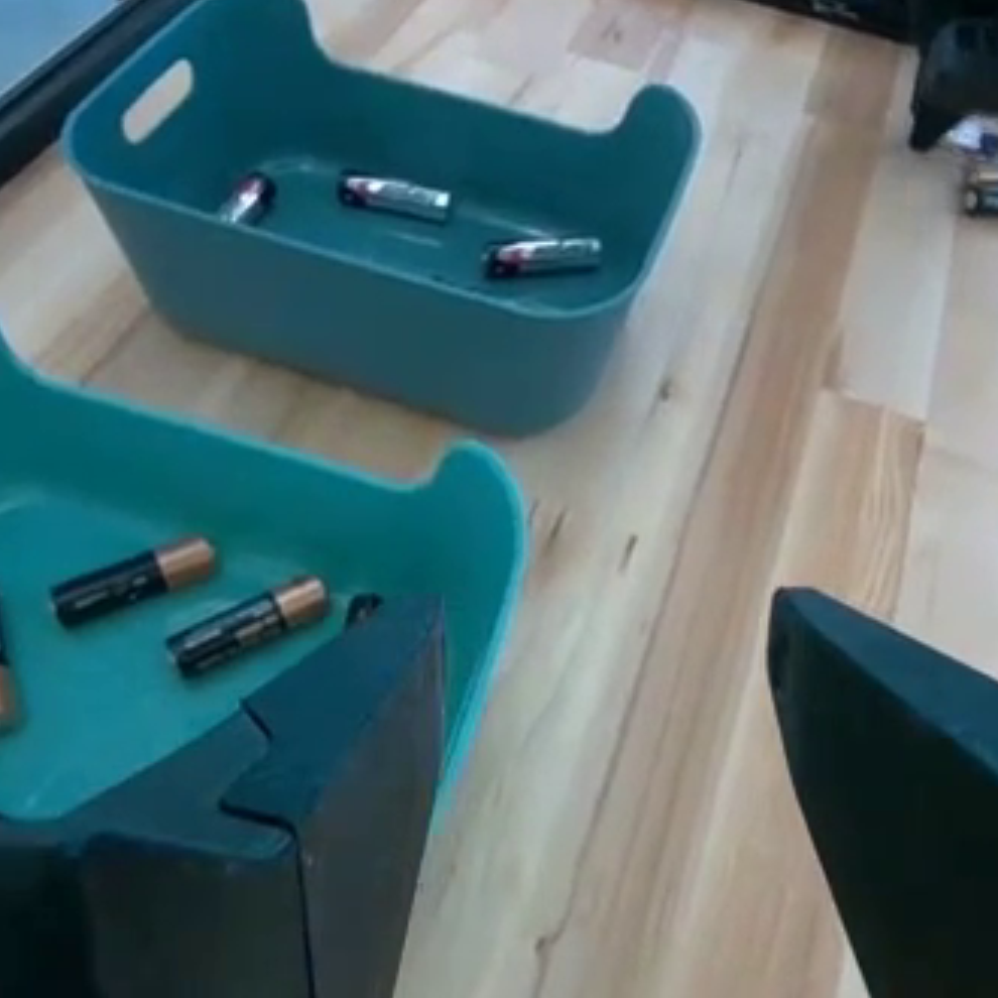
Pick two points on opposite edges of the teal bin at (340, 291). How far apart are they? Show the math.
Real span ~ 22.1 cm
Opposite edges: (87, 102), (642, 281)
Apparent span = sqrt((642 - 87)**2 + (281 - 102)**2) = 583 px
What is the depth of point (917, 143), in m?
0.502
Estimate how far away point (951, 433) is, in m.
0.393
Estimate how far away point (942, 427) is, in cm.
39.4
